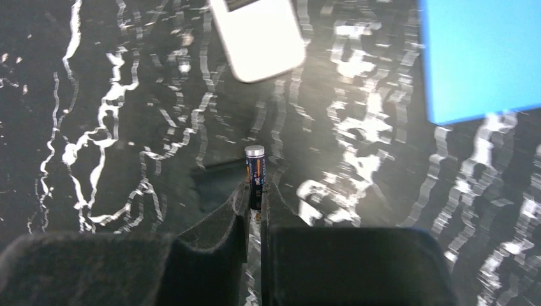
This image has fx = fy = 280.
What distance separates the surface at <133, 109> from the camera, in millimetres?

234 mm

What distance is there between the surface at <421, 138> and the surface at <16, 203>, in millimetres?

370 mm

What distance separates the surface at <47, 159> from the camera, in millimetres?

245 mm

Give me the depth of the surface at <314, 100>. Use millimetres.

229 mm

